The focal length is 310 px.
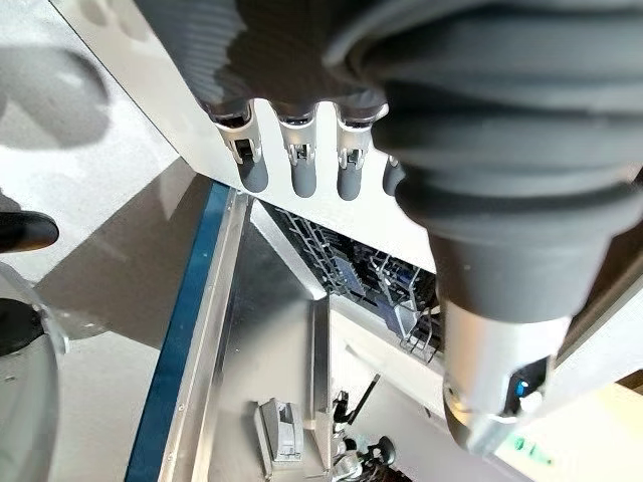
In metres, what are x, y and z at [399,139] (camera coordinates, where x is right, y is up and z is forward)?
(0.014, 0.023, 0.062)

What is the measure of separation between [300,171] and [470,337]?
0.128 metres

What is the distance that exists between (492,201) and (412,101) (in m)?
0.023

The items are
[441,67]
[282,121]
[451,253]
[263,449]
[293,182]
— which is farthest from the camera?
[263,449]

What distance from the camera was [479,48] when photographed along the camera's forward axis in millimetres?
45

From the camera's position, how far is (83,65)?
20.00 inches

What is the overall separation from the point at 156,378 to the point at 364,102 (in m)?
0.351

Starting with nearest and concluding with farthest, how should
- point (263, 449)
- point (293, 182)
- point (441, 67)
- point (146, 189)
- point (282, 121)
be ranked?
1. point (441, 67)
2. point (282, 121)
3. point (293, 182)
4. point (263, 449)
5. point (146, 189)

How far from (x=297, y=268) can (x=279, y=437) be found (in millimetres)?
356

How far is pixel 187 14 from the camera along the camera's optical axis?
7.0 cm

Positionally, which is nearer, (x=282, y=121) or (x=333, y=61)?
(x=333, y=61)

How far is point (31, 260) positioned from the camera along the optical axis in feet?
1.628

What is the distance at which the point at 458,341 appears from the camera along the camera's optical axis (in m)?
0.087

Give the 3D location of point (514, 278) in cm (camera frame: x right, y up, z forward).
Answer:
(3.8, -0.4, 6.5)

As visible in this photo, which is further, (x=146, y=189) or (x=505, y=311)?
(x=146, y=189)

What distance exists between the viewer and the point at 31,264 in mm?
495

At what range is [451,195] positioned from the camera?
0.061 metres

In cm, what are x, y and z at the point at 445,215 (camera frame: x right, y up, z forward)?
(2.3, 0.9, 6.2)

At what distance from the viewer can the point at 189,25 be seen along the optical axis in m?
0.073

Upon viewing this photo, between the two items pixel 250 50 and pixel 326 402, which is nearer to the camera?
pixel 250 50

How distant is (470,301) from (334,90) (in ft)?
0.210

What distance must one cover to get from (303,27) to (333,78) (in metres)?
0.015

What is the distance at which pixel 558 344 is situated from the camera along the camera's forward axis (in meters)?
0.079
